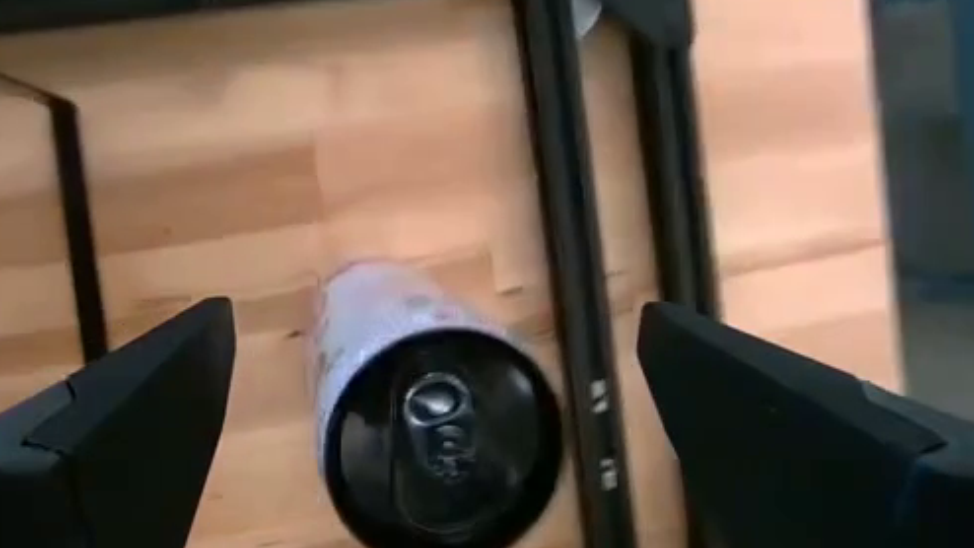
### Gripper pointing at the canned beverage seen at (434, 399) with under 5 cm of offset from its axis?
yes

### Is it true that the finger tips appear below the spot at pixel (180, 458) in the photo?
no

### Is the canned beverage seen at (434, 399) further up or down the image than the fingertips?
down

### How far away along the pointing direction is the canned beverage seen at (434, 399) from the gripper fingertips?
2.3 cm

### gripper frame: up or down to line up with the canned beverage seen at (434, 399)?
down

